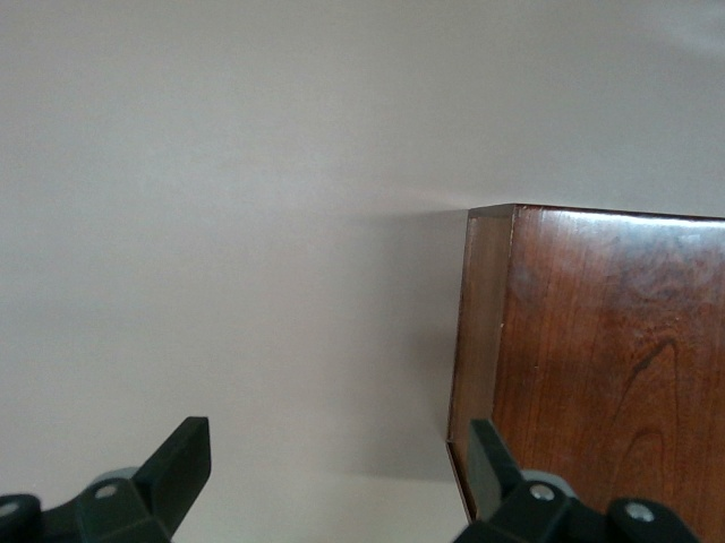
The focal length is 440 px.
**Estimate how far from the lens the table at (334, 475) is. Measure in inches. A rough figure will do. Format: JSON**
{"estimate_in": 26}

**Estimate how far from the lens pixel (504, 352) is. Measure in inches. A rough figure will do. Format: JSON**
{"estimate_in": 16}

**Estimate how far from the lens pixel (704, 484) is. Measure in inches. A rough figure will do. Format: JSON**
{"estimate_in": 17}

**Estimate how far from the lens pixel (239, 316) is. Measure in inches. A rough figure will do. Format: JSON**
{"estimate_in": 25}

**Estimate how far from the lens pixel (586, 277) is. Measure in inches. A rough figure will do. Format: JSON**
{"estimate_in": 16}

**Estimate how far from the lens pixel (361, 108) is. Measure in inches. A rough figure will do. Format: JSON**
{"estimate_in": 23}

